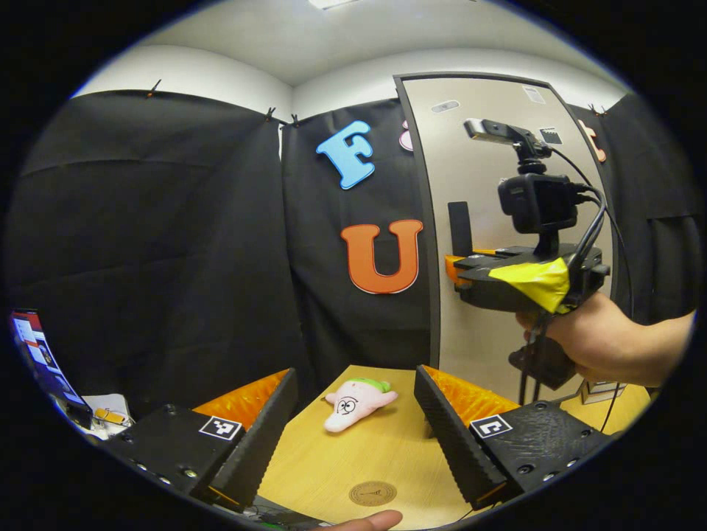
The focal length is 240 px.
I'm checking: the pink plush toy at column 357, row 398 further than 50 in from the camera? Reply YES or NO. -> NO
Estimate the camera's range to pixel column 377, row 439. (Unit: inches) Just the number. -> 17.7
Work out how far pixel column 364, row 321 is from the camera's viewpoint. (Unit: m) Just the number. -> 0.927
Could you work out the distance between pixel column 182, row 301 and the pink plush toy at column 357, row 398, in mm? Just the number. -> 675
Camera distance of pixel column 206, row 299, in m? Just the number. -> 0.728
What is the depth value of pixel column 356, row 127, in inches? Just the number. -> 36.5
